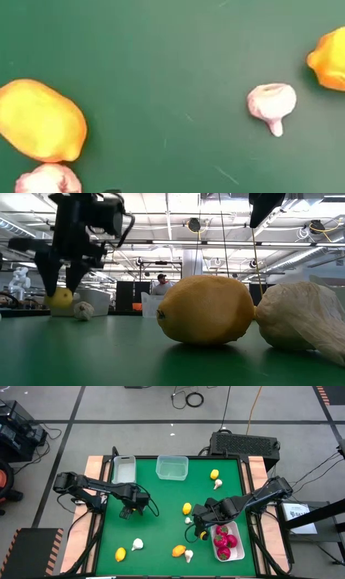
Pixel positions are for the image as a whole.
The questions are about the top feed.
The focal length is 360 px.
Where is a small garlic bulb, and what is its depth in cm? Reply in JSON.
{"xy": [271, 105], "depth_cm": 25.7}
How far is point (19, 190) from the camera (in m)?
0.254
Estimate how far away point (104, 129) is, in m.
0.292
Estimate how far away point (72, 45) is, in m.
0.294
